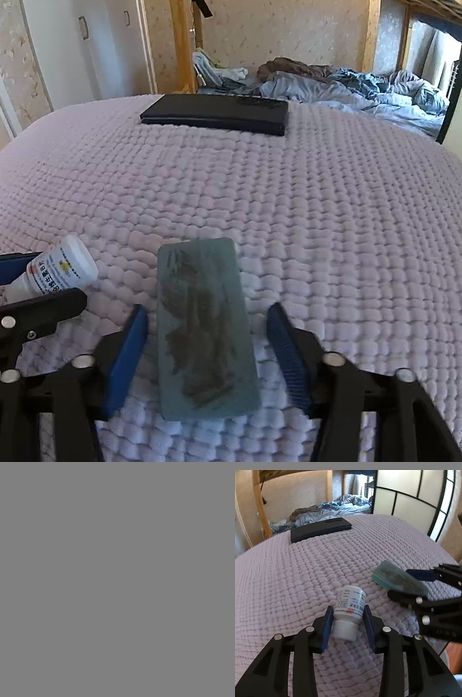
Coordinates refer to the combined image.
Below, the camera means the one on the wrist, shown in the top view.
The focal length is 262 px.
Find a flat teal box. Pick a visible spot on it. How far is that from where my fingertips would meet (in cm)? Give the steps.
Where the fingertips would meet: pixel (212, 323), depth ~ 12.9 cm
Flat teal box: pixel (204, 327), depth ~ 11.6 cm
Forward = object depth - fingertip depth = 11.6 - 12.9 = -1.3 cm
Right of the fingertips ~ -0.4 cm
Down from the fingertips ~ -0.2 cm
Total distance = sqrt(forward**2 + right**2 + down**2) = sqrt((-1.3)**2 + (-0.4)**2 + (-0.2)**2) = 1.4 cm
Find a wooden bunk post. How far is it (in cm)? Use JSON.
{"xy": [179, 26], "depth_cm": 75.0}
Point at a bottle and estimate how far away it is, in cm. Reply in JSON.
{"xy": [65, 263], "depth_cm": 12.5}
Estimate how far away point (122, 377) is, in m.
0.081
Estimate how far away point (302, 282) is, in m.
0.137
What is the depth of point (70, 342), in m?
0.123
